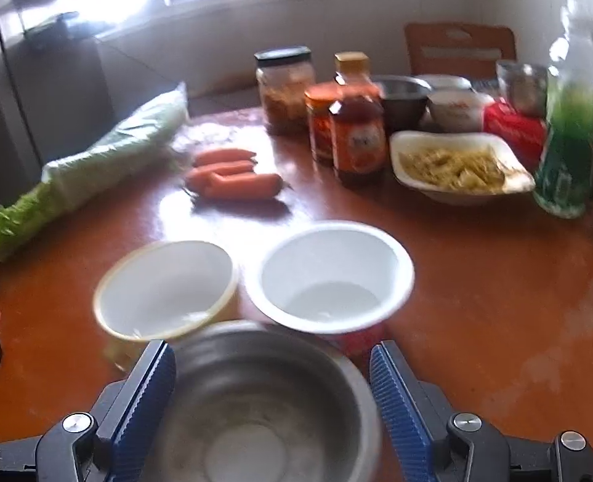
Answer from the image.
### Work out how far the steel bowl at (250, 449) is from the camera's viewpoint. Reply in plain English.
Its depth is about 202 millimeters.

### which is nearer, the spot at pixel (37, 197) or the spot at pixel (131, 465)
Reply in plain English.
Pretty sure it's the spot at pixel (131, 465).

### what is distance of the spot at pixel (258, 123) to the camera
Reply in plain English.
Somewhere near 705 millimeters.

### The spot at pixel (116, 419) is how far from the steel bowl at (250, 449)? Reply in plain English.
Roughly 152 millimeters in a straight line.

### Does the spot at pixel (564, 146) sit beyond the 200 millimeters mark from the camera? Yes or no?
yes

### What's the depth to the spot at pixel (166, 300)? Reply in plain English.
Maybe 305 millimeters.

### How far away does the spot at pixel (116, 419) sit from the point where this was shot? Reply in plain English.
It's 75 millimeters away.

